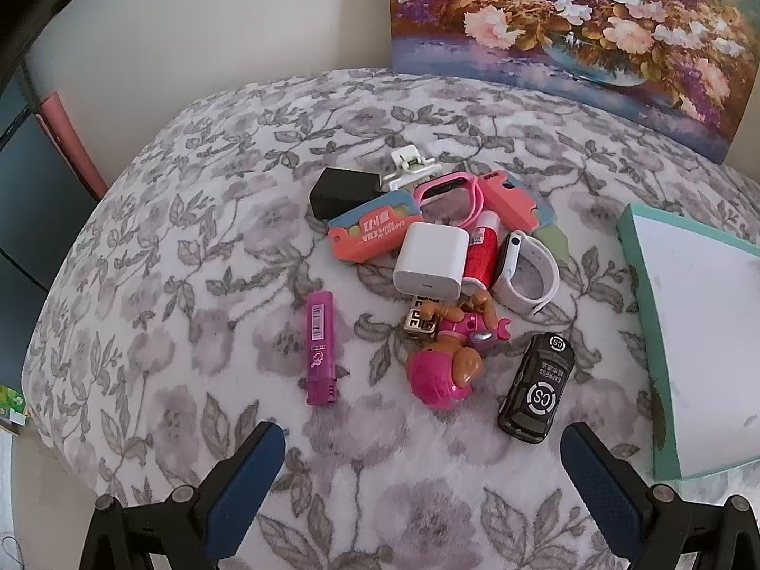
Question: Scanning the photo bottom row first and moving up, which gets encountered earlier, the white charger cube at (433, 255) or the black toy car at (527, 412)?
Answer: The black toy car.

Question: Viewed from the camera, which direction does the black toy car at (527, 412) move if it trades places with the purple lighter at (321, 379): left or right?
Answer: Left.

